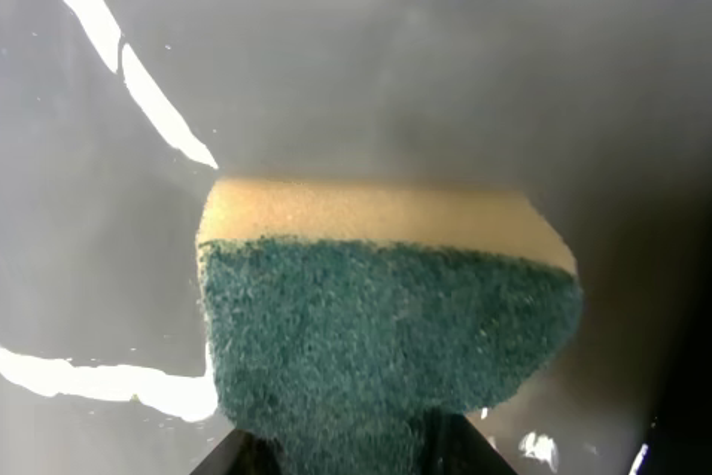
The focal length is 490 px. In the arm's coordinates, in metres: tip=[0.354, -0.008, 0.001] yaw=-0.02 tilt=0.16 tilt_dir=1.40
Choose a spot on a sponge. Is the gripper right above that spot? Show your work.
Sponge: at (391, 291)
Spot straight below the gripper: (352, 440)
Gap right in the image ≈ 0.005 m
Gap up in the image ≈ 0.035 m
Image right, in the arm's axes = (cos(yaw), sin(yaw)) = (cos(-0.02), sin(-0.02)) = (1.000, -0.020)
Image up, in the arm's axes = (-sin(yaw), cos(yaw)) = (0.020, 1.000)
Move = gap right × image right + gap up × image up = 0.005 × (1.000, -0.020) + 0.035 × (0.020, 1.000) = (0.006, 0.035) m
New position = tip + move = (0.354, -0.008) + (0.006, 0.035) = (0.360, 0.027) m
Length of the move = √(0.006² + 0.035²) = 0.036 m
Lined up (within 0.02 m)? 0.036 ≥ 0.02, so no
